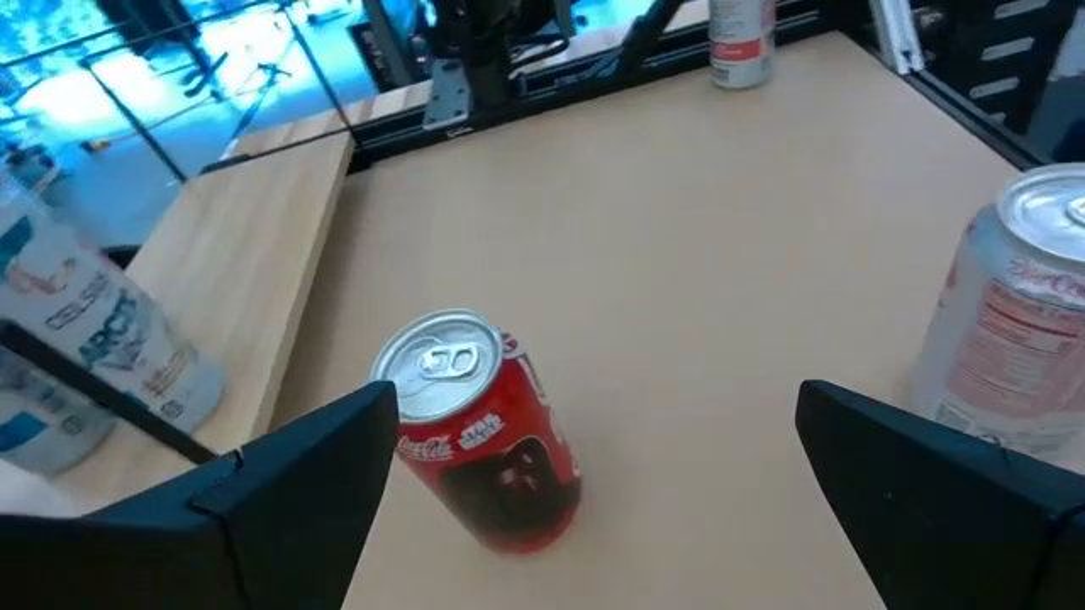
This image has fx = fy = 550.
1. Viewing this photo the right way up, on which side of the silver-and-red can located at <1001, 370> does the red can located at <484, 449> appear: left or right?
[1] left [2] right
1
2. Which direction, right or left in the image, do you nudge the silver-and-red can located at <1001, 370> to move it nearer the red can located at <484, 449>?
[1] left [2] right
1
